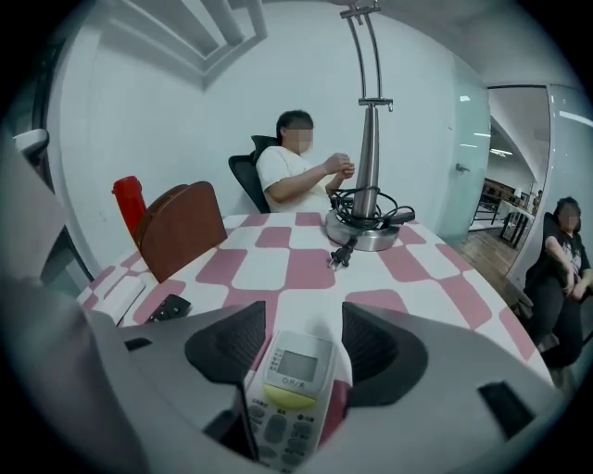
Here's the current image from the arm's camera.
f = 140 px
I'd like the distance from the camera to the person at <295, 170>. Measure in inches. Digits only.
27.1

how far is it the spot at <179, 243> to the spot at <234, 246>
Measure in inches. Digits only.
3.9

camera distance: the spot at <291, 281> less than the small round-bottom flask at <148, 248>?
small round-bottom flask not found

